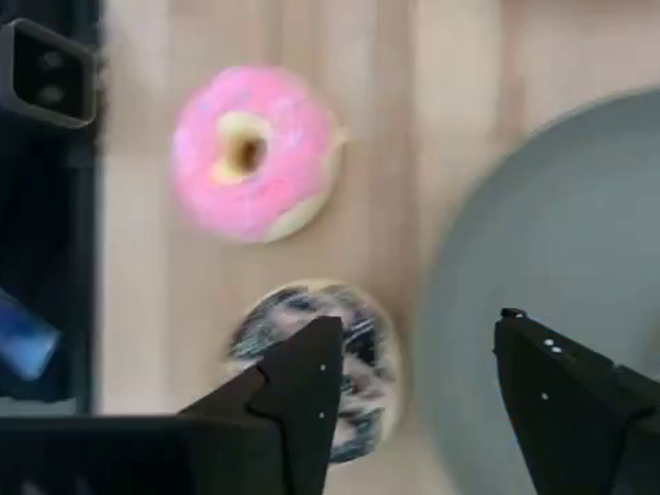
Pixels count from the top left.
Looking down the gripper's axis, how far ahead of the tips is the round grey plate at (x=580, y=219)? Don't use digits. Eight centimetres.
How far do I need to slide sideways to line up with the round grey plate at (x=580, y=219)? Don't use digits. Eight centimetres to the right.
